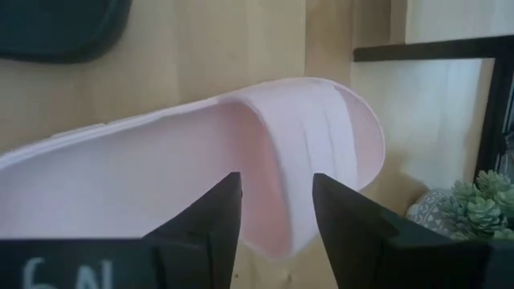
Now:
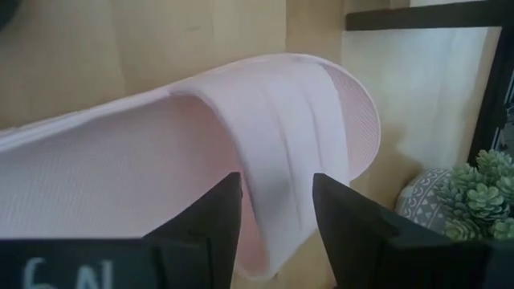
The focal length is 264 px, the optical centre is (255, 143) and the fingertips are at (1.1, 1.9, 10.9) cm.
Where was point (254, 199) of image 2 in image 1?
[286, 192]
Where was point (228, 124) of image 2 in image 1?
[268, 126]
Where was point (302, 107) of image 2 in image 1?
[319, 118]
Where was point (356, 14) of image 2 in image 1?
[361, 49]
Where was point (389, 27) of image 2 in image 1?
[391, 59]
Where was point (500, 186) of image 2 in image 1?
[497, 200]
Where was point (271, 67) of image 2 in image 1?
[295, 85]
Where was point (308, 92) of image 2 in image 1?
[324, 106]
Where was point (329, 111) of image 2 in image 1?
[341, 124]
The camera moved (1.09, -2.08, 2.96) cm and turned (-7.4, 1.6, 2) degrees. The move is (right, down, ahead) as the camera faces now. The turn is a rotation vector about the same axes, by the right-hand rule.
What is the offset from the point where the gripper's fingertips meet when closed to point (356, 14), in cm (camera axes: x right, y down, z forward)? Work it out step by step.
Same point in image 1: (361, 49)
Lens distortion: small
Corrected for the turn = (361, 49) rotated by (7.4, -1.6, -2) degrees = (354, 6)
Parallax in y = 6 - 14 = -8 px, too small to triangulate
Depth by eye ≈ 17.8 cm
Right of the camera = (x - centre x) * depth / focal length = (356 - 255) * 17.8 / 264 = 6.8 cm
Down from the camera = (y - centre y) * depth / focal length = (14 - 143) * 17.8 / 264 = -8.7 cm
Offset = (right, down, depth) - fingertips = (6.8, -8.7, 17.8) - (1.1, 1.9, 10.9) = (5.7, -10.6, 6.9) cm
Between the fingers? no
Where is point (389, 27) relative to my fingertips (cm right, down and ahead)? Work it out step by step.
Same point in image 1: (391, 59)
Lens distortion: small
Corrected for the turn = (391, 59) rotated by (7.4, -1.6, -2) degrees = (385, 16)
Parallax in y = 16 - 27 = -11 px
Pixels from centre = 16 - 143 = -127 px
Depth = (focal length * move down - pixels from centre * move ahead) / parallax = (264 * (-2.08) - (-127) * 2.96) / (-11) = (-549.12 - (-375.92)) / (-11) = -173.2 / (-11) = 15.7 cm
Right of the camera ≈ 8.1 cm
Down from the camera ≈ -7.0 cm
Offset = (right, down, depth) - fingertips = (8.1, -7.0, 15.7) - (1.1, 1.9, 10.9) = (7.0, -8.9, 4.8) cm
Between the fingers? no
